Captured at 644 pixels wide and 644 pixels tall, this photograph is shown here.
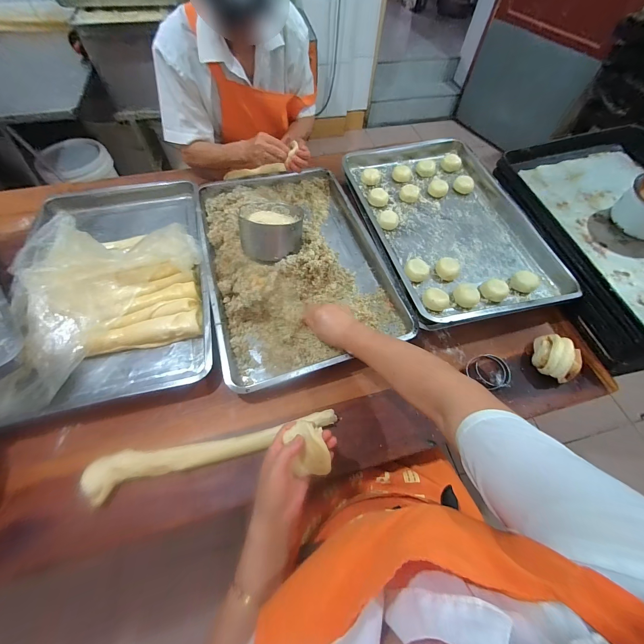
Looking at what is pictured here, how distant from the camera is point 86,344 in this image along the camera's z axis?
0.543 metres

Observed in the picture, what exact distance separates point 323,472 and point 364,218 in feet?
1.888

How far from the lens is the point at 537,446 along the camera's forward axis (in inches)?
9.84

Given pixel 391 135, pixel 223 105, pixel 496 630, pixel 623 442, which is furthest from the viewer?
pixel 391 135

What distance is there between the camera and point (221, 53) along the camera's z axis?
0.660 metres

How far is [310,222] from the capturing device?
770 mm

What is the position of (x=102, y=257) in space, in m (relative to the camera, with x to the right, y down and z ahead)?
(-0.455, -0.134, 0.586)

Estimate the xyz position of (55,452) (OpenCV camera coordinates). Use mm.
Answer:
(-466, 229, 495)

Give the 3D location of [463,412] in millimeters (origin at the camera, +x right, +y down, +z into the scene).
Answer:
(171, 110, 342)

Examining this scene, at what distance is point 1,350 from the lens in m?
0.526

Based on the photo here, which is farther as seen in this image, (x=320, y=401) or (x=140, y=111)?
(x=140, y=111)

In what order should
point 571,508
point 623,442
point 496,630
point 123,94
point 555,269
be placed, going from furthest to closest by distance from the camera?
point 123,94
point 623,442
point 555,269
point 571,508
point 496,630

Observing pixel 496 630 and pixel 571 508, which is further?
pixel 571 508

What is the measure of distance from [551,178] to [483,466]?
88.9 centimetres

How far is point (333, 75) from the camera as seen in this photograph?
1.798 meters

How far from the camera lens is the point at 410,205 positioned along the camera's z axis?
0.783 m

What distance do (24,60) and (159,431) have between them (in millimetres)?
1789

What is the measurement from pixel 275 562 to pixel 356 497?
0.605ft

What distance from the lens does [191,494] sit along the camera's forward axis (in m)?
0.462

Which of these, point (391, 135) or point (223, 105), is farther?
point (391, 135)

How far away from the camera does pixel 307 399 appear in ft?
1.787

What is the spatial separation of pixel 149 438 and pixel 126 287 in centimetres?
33.4

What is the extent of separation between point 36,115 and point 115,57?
0.501 meters
